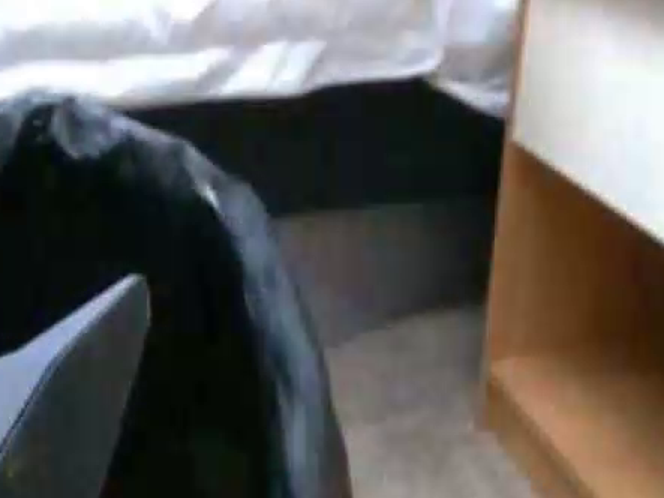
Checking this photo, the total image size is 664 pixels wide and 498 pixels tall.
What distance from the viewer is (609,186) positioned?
24.94 inches

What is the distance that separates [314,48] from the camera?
70.2 centimetres

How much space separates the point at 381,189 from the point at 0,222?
0.578m

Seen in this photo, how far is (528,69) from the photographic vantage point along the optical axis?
0.732 m

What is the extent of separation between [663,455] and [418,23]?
0.411 metres

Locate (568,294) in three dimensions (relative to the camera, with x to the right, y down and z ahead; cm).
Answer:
(28.1, 4.0, 86.0)

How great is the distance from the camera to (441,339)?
101.5 cm

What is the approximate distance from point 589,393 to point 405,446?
21.2 centimetres

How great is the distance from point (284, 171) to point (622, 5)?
1.219ft

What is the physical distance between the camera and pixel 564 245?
83.6cm

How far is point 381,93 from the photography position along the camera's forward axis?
80.5 centimetres

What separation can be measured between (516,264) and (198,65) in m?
0.386

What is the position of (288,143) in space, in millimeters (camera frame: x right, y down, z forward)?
(-45, -85, 791)

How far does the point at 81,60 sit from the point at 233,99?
15.2 cm

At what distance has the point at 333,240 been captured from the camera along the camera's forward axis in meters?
0.909

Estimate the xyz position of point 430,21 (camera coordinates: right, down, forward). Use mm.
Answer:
(96, -163, 696)

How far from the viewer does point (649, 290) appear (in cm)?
90.5

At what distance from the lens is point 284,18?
2.221ft
